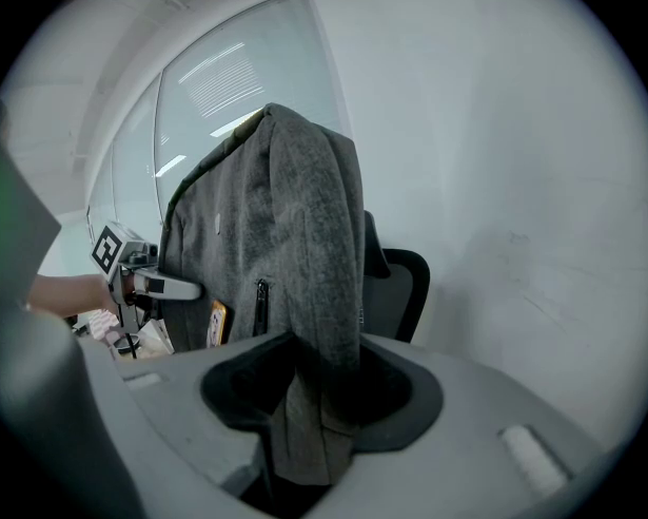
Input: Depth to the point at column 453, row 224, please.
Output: 42.9 centimeters
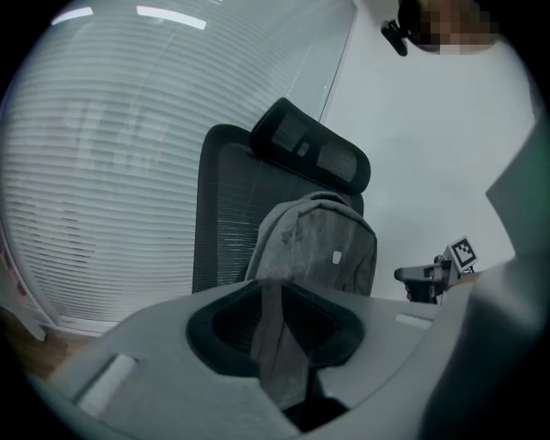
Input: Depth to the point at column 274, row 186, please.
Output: 29.5 centimeters
